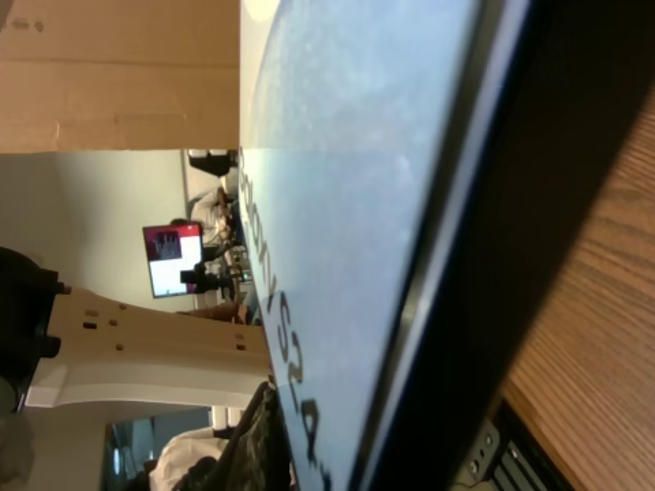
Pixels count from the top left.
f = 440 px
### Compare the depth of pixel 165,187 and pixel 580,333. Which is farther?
Pixel 165,187, I'd say.

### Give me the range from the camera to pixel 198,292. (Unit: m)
Somewhere near 2.58m.

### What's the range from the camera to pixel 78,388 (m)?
I'd say 0.27m.

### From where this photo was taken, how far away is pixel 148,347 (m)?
It's 0.28m away.

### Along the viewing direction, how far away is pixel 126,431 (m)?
I'd estimate 3.70m.

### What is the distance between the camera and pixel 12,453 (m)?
That's 3.71m.

